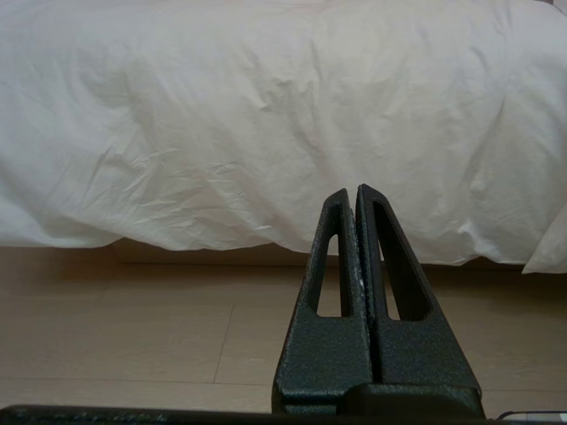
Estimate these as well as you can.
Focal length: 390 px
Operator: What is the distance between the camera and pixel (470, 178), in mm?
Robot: 641 millimetres
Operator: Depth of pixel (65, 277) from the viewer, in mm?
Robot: 1042 millimetres
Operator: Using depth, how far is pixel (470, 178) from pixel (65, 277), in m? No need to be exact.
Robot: 1.00 metres
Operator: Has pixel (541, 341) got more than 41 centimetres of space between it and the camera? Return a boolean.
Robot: true
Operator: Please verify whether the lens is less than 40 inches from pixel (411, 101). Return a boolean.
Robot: true
